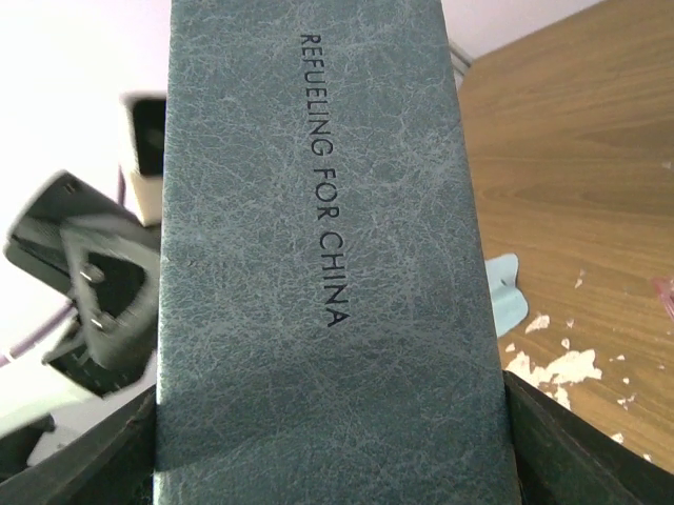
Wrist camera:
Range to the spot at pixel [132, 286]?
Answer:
The camera is 18.5cm from the spot at pixel [132, 286].
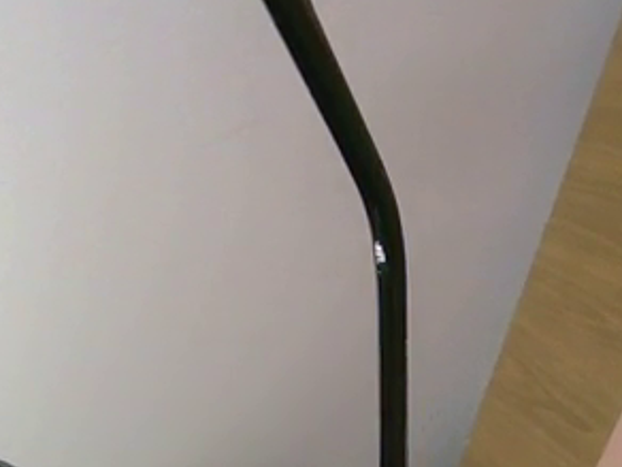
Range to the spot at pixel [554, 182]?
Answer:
The camera is 73.5cm from the spot at pixel [554, 182].
